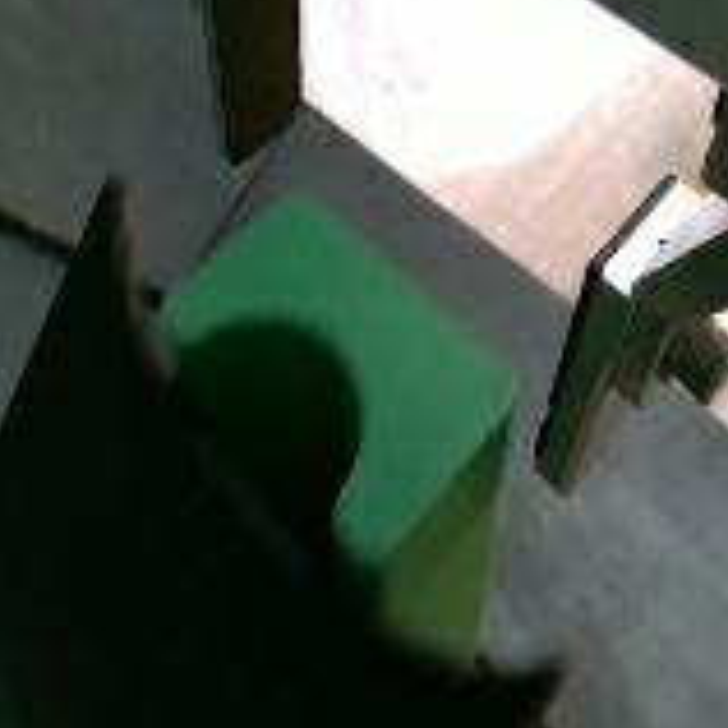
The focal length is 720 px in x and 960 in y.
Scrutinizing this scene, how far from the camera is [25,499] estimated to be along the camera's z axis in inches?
5.99

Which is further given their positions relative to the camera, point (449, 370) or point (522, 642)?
point (522, 642)

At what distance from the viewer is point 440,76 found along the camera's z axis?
25.89 inches

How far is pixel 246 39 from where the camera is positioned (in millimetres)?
146

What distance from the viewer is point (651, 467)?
396 millimetres

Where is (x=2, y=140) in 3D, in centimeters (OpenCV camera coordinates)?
(-18.2, -8.5, 36.3)

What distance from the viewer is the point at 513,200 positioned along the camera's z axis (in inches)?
23.25

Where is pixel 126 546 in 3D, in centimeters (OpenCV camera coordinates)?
(-4.5, 2.6, 13.6)

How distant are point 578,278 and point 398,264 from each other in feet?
0.517

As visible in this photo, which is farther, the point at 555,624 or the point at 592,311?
the point at 555,624

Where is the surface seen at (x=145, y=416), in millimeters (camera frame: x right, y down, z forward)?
(-42, 8, 138)

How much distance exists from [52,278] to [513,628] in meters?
0.260

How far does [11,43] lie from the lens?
1.229ft

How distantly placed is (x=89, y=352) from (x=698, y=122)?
50.9 centimetres

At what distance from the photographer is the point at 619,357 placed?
0.110 meters

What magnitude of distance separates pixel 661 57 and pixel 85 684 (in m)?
0.551

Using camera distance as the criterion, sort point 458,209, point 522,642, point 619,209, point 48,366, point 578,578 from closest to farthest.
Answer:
point 48,366
point 522,642
point 578,578
point 619,209
point 458,209

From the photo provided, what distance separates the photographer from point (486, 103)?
0.626m

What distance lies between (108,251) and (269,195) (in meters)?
0.389

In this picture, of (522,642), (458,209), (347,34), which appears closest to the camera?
(522,642)

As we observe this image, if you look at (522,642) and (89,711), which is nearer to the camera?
(89,711)

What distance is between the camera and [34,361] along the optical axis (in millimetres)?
158

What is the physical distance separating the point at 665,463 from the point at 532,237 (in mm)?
218
